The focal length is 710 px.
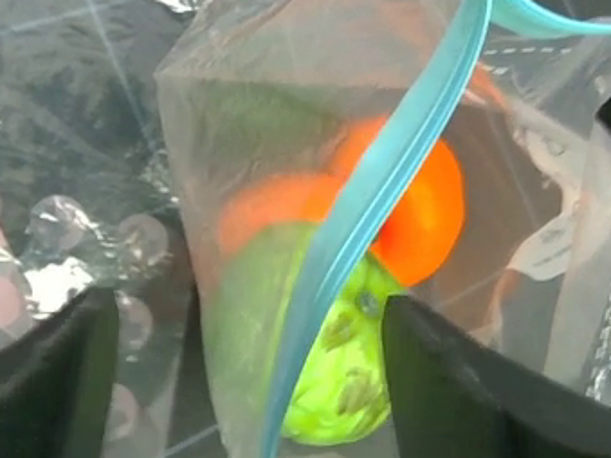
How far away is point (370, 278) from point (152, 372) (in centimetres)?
13.8

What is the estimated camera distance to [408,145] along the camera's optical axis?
147 millimetres

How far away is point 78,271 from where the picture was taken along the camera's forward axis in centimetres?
32.5

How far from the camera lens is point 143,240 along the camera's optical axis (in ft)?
1.12

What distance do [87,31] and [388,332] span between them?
27.0 cm

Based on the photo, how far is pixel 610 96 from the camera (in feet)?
0.70

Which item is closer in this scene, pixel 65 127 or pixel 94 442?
pixel 94 442

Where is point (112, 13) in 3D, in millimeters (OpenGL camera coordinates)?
(-98, 110, -354)

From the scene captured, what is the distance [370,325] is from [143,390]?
5.66 inches

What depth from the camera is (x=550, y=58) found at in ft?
0.67

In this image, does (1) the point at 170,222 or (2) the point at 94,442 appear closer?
(2) the point at 94,442

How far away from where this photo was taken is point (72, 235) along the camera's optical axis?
327mm

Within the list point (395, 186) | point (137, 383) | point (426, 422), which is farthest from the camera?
point (137, 383)

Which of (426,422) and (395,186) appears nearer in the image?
(426,422)

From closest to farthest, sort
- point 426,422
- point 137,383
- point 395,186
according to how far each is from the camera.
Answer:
1. point 426,422
2. point 395,186
3. point 137,383

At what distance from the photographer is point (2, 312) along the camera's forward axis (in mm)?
295

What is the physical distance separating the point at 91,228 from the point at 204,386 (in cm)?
9.4

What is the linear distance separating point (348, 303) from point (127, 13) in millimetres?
212

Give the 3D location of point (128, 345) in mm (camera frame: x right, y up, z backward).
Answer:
(-83, -55, -329)

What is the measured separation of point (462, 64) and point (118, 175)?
0.758 feet

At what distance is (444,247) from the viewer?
342mm

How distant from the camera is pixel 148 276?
339 mm

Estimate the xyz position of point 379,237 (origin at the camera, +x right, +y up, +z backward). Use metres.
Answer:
(0.035, -0.004, -0.340)
